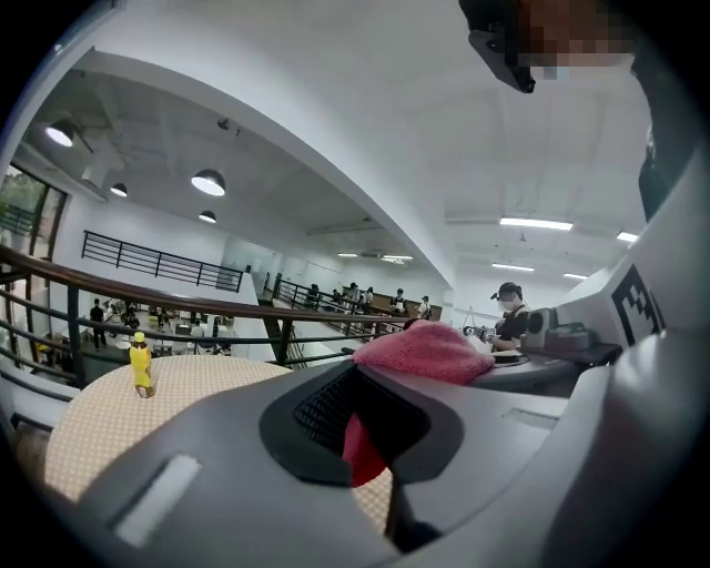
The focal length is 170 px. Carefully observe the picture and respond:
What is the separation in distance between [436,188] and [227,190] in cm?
656.7

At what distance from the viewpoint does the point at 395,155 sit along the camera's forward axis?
2.098m

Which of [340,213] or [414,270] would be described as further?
[414,270]

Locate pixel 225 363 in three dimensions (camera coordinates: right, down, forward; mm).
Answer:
(-615, 395, 636)

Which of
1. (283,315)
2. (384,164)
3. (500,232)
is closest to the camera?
(283,315)

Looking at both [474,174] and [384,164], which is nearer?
[384,164]

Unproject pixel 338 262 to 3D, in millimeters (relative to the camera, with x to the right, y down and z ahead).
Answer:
(-843, -1015, 8982)

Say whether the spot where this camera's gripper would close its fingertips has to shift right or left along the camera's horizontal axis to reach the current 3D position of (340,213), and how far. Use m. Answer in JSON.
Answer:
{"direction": "left", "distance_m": 0.519}

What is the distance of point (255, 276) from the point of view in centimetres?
713.2

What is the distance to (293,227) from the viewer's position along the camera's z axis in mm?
7348

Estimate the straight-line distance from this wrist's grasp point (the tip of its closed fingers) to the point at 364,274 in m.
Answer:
8.374

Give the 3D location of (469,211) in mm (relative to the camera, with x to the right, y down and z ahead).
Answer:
(3095, -1875, 3781)

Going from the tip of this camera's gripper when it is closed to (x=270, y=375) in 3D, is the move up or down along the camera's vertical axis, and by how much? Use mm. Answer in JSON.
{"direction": "down", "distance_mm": 391}

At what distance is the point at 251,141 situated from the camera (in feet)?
8.791

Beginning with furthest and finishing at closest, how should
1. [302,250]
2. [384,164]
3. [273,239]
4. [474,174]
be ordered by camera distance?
[302,250] → [273,239] → [474,174] → [384,164]

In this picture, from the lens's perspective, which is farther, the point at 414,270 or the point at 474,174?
the point at 414,270

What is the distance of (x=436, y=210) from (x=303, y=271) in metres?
6.412

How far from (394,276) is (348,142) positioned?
22.200 feet

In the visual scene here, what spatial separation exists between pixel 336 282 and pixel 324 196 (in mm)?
5019

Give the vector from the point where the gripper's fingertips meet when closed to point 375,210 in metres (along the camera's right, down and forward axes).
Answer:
(0.246, -0.911, 1.812)

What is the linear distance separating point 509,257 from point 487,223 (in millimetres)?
2880

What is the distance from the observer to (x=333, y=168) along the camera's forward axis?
51.43 inches

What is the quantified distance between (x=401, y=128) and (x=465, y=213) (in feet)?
9.735

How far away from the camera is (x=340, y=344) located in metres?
4.415

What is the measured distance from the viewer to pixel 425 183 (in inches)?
120.70

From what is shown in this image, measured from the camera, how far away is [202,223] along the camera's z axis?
493.9cm

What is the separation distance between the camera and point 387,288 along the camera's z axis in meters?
7.810
